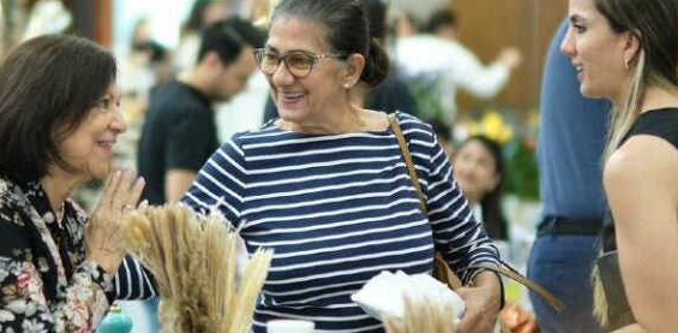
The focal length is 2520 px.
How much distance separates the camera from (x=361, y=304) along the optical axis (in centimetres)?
317

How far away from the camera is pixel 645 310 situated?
322 centimetres

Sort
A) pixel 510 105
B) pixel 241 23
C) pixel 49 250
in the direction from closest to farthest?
pixel 49 250 < pixel 241 23 < pixel 510 105

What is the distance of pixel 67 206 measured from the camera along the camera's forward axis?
3.40 meters

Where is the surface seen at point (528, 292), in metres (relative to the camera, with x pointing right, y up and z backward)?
(0.41, -0.27, -5.47)

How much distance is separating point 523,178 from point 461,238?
5.60m

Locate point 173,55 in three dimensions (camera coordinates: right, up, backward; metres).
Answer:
(-0.89, 0.59, -13.56)

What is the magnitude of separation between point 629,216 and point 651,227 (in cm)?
3

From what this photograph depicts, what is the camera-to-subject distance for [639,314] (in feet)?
10.6

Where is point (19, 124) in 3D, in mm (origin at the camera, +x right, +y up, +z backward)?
(-401, 53, -3168)

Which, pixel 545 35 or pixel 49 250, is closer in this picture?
pixel 49 250

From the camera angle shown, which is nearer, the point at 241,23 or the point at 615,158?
the point at 615,158

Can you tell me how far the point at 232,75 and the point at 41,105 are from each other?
12.5ft

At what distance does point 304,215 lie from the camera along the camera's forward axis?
3.61 m

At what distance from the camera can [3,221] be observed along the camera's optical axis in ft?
10.1

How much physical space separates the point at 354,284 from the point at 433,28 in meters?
12.1

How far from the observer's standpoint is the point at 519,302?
19.7 ft

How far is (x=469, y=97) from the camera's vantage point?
17.2 meters

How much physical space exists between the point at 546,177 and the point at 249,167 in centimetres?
135

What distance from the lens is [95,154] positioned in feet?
10.7

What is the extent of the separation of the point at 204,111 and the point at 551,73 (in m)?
2.13

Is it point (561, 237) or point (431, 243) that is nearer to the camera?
point (431, 243)

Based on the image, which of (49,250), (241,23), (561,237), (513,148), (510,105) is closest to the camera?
(49,250)
